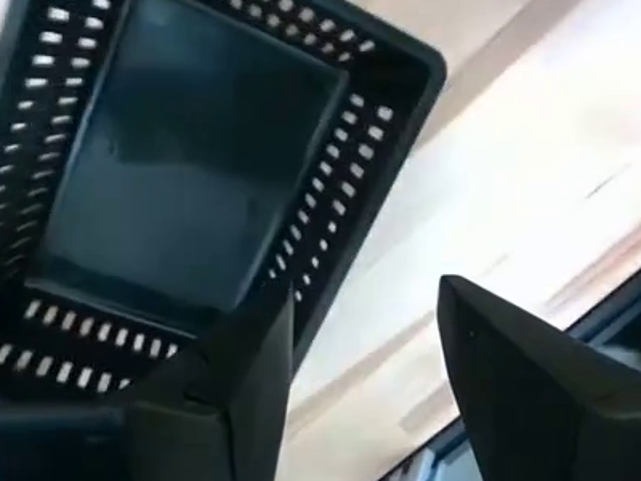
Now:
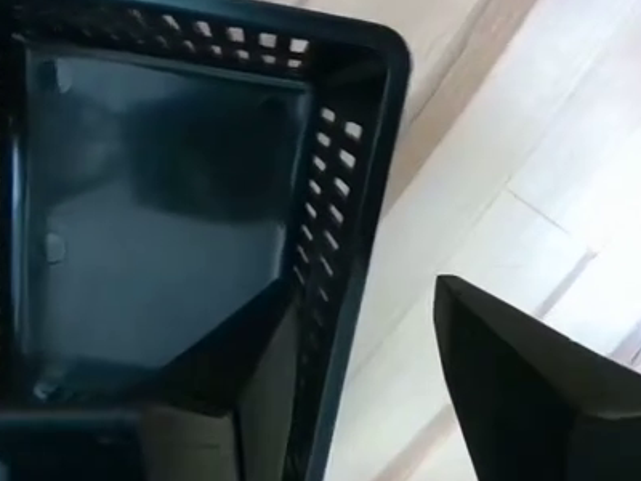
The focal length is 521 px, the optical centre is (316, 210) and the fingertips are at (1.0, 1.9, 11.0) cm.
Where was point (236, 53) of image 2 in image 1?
[306, 35]
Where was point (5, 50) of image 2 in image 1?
out of view
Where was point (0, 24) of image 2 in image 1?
out of view
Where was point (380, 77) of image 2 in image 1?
[419, 87]
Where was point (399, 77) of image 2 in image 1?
[433, 92]
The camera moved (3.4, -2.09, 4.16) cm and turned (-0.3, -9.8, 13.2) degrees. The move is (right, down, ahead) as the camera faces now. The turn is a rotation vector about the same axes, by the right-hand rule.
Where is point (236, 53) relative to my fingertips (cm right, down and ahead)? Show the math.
Match in image 1: (306, 35)
Lens distortion: small
Corrected for the turn = (306, 35) rotated by (0.3, 9.8, -13.2) degrees = (354, 28)
Parallax in x = 354 − 236 = 118 px
Pixels from centre = 354 − 316 = 38 px
Depth = (focal length × move right − pixels from centre × move ahead) / parallax = (521 × 3.4 − 38 × 4.16) / 118 = (1771.4 − 158.08) / 118 = 1613.32 / 118 = 13.7 cm
Right of the camera = (x − centre x) × depth / focal length = (236 − 316) × 13.7 / 521 = -2.1 cm
Down from the camera = (y − centre y) × depth / focal length = (53 − 210) × 13.7 / 521 = -4.1 cm
Offset = (right, down, depth) − fingertips = (-2.1, -4.1, 13.7) − (1.0, 1.9, 11.0) = (-3.1, -6.0, 2.7) cm
Is that point where the fingertips would close? no
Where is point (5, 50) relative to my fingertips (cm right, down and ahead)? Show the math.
Match in image 1: out of view, so can't triangulate
Depth by eye ≈ 14.2 cm
Right of the camera = (x − centre x) × depth / focal length = (5 − 316) × 14.2 / 521 = -8.5 cm
Down from the camera = (y − centre y) × depth / focal length = (50 − 210) × 14.2 / 521 = -4.4 cm
Offset = (right, down, depth) − fingertips = (-8.5, -4.4, 14.2) − (1.0, 1.9, 11.0) = (-9.5, -6.3, 3.2) cm
Is that point where the fingertips would close? no
